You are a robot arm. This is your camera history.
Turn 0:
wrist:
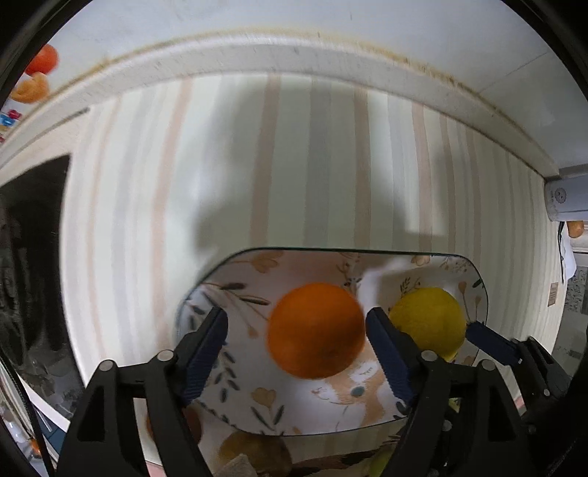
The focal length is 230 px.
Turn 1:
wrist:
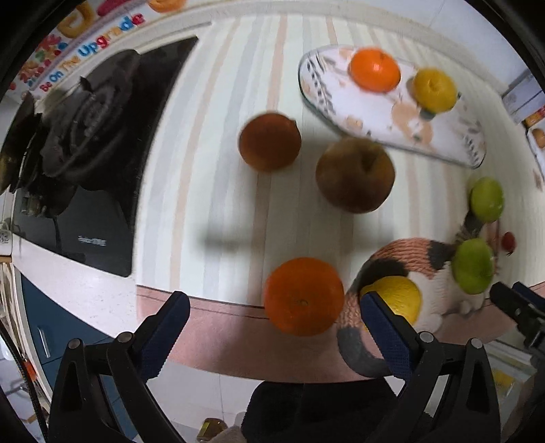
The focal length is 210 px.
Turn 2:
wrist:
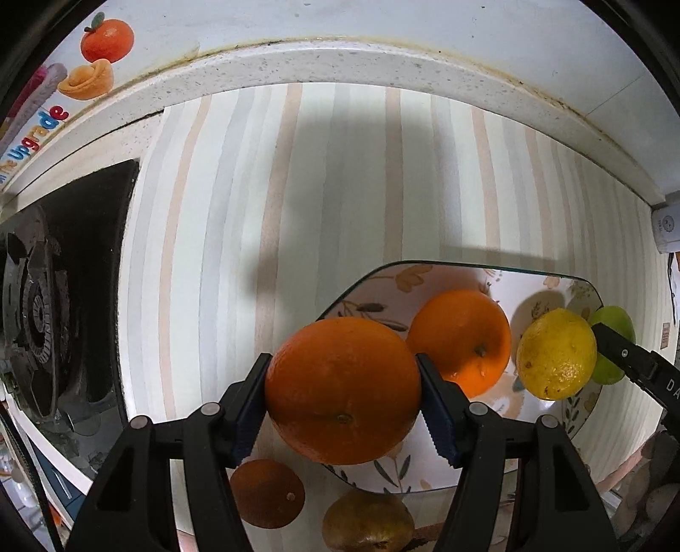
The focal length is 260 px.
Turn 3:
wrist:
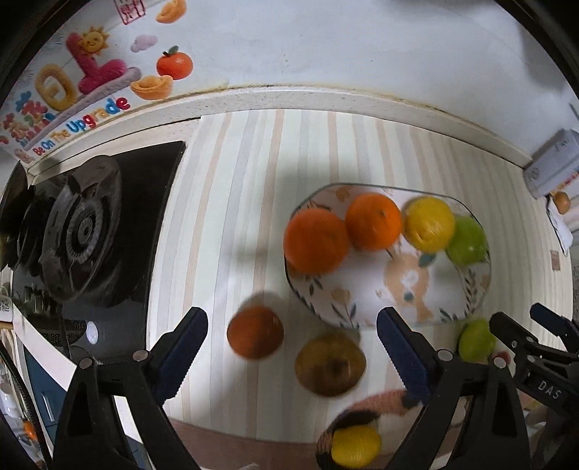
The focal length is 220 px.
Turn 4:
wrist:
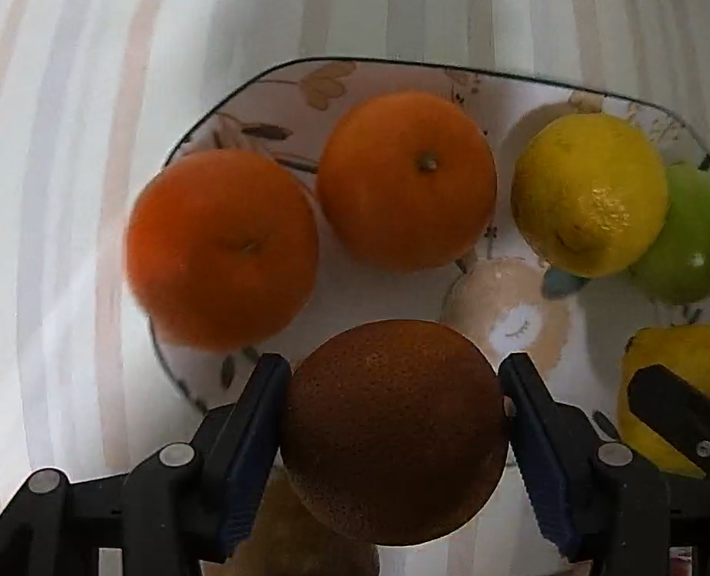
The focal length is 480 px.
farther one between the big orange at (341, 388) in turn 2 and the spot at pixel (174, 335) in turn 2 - the spot at pixel (174, 335) in turn 2
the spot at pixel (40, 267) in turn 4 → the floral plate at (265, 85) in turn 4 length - 5.1 inches
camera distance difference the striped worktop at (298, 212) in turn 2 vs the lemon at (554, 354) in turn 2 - 2.3 inches
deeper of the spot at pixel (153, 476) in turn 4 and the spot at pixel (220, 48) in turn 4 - the spot at pixel (220, 48) in turn 4
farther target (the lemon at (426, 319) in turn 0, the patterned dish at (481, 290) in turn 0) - the patterned dish
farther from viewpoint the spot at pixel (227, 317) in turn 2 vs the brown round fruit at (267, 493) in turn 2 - the spot at pixel (227, 317) in turn 2
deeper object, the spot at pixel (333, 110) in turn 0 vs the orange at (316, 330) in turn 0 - the spot at pixel (333, 110) in turn 0
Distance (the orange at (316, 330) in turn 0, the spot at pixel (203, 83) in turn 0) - 8.6 inches
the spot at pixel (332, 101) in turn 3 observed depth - 11.3 inches
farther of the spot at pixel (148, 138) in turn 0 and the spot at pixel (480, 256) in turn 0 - the spot at pixel (480, 256) in turn 0
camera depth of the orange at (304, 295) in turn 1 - 5.6 inches
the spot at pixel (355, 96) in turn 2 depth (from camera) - 6.7 inches
